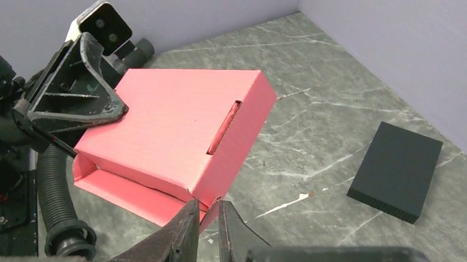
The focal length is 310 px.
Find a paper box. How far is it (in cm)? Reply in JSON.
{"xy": [158, 159], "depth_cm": 17.4}
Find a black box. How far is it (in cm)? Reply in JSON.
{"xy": [392, 180], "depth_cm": 46.7}
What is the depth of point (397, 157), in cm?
49.0
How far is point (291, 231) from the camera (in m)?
0.460
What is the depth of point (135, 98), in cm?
22.0
